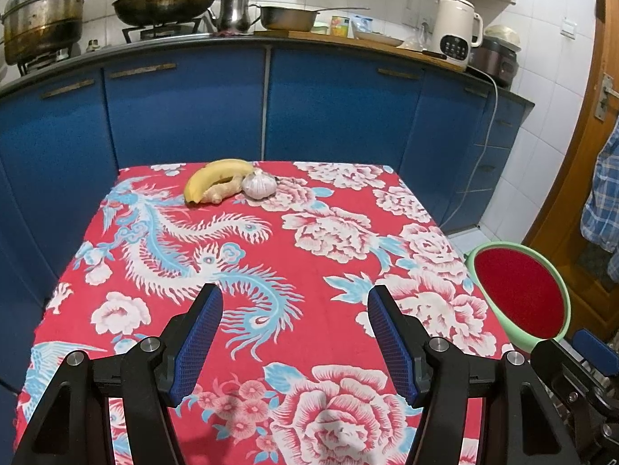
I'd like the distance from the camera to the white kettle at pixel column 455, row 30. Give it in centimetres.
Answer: Approximately 72.7 cm
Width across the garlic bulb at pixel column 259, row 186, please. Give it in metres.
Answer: Approximately 0.051 m
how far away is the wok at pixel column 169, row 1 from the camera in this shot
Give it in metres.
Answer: Approximately 0.487 m
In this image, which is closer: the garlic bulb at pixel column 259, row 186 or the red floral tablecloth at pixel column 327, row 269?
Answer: The red floral tablecloth
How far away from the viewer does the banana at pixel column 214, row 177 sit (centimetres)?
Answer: Approximately 44.5 cm
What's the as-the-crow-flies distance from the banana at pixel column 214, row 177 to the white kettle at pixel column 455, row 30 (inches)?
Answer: Approximately 38.7 in
